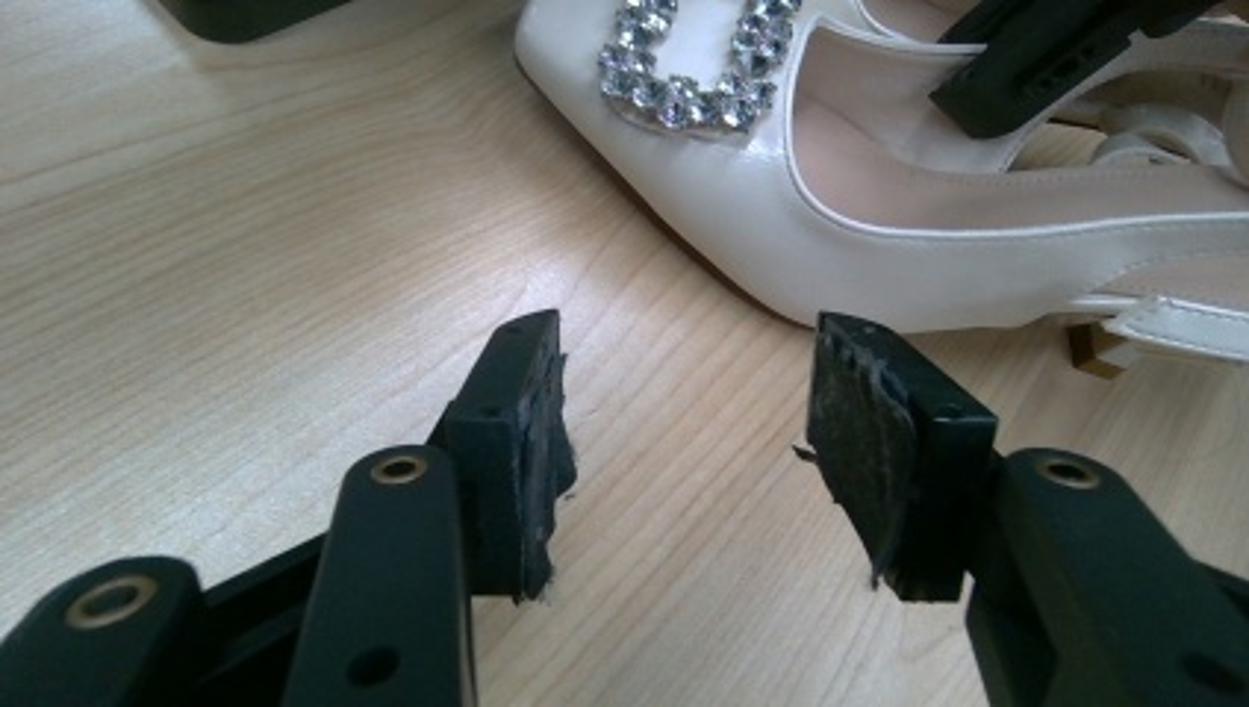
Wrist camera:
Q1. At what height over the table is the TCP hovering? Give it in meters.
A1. 0.044 meters

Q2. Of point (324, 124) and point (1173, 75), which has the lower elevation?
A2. point (324, 124)

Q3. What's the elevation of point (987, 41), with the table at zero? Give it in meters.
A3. 0.052 meters

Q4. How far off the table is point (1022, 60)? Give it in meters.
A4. 0.056 meters

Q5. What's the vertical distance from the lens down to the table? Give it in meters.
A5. 0.145 meters

